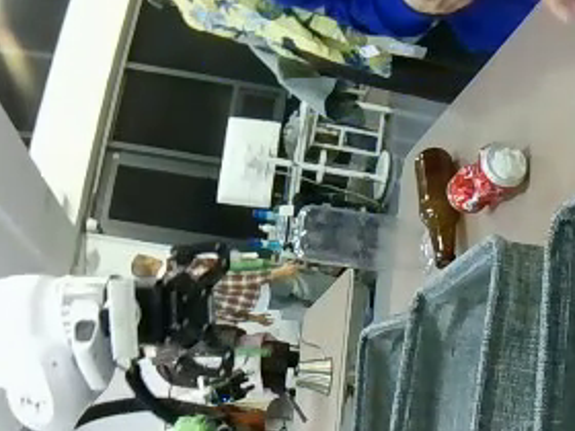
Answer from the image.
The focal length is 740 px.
Report the depth value at the spot at pixel (83, 251).
(A) 5.28 metres
(B) 8.97 metres
(A) 5.28 metres
distance camera the spot at pixel (335, 144)
(A) 54.82 metres
(B) 24.98 metres
(C) 5.19 metres
(D) 11.39 metres
(C) 5.19 metres
what depth is the spot at pixel (37, 220) at
(A) 4.89 metres
(B) 8.03 metres
(C) 2.97 metres
(A) 4.89 metres
How far from the camera would you say the spot at pixel (35, 218) is?
(A) 21.91 metres
(B) 10.36 metres
(C) 4.90 metres
(C) 4.90 metres
